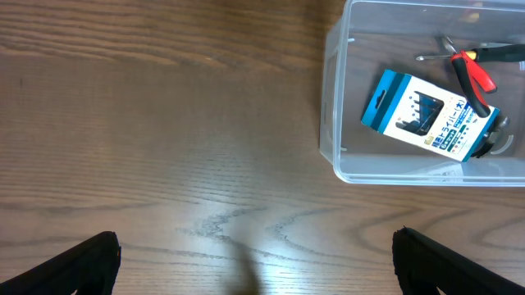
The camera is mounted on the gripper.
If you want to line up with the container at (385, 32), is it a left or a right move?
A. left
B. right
B. right
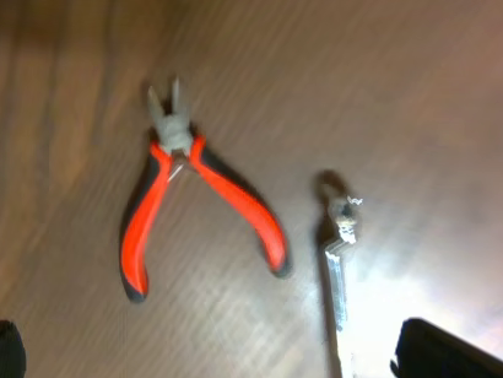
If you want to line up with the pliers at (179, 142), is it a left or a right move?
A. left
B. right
A. left
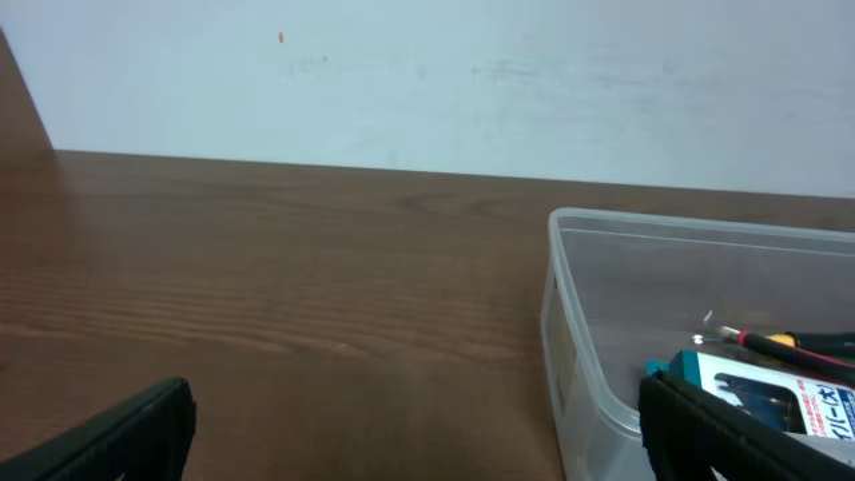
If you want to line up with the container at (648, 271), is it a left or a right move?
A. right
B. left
A. right
